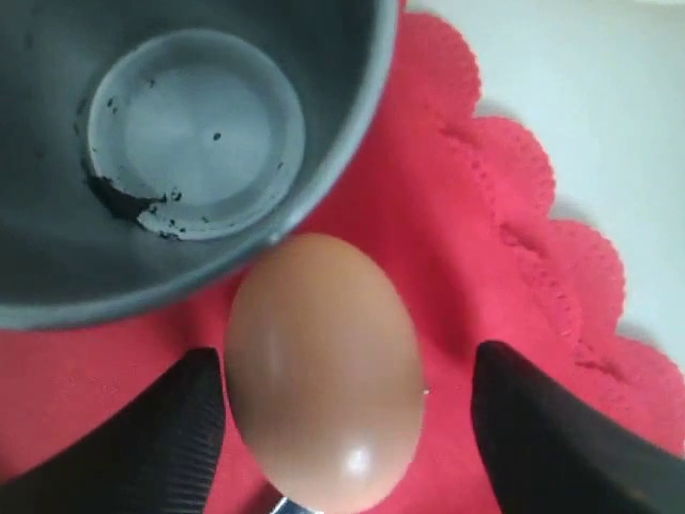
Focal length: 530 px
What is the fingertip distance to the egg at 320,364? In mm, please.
25 mm.

